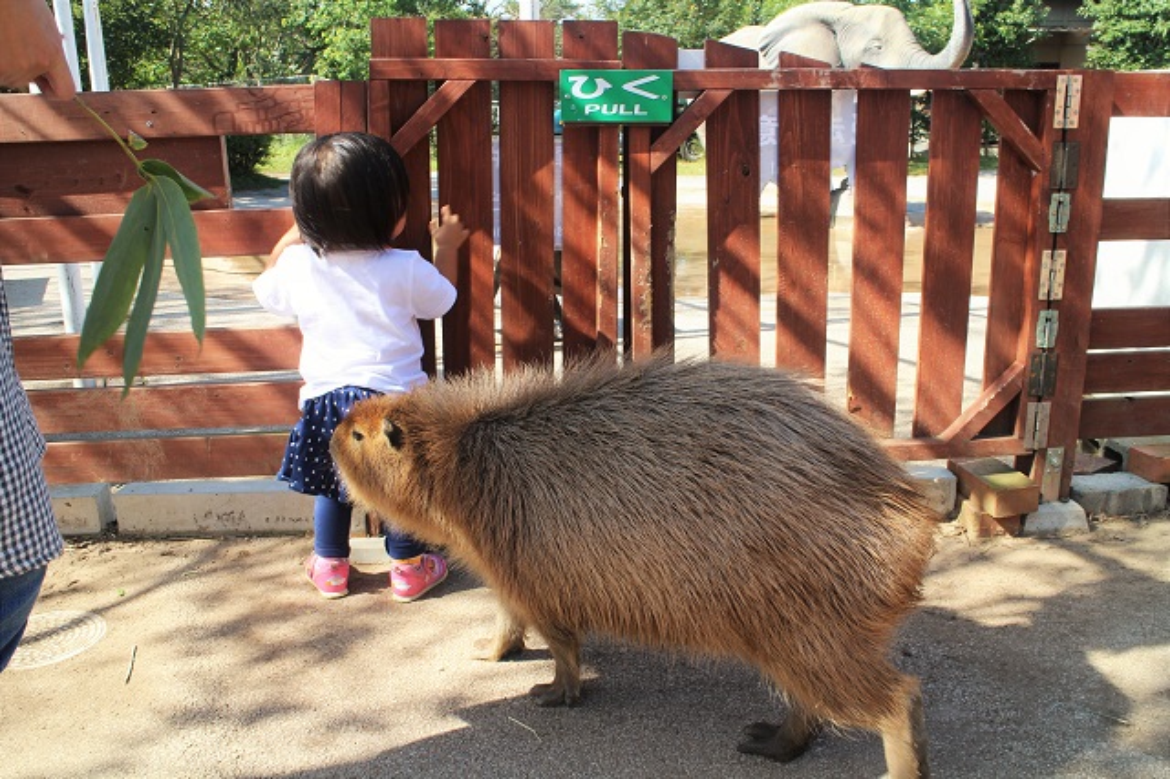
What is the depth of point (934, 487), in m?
4.328
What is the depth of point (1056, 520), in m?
4.211
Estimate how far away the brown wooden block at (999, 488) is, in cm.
411.3
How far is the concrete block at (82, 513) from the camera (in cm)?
416.4
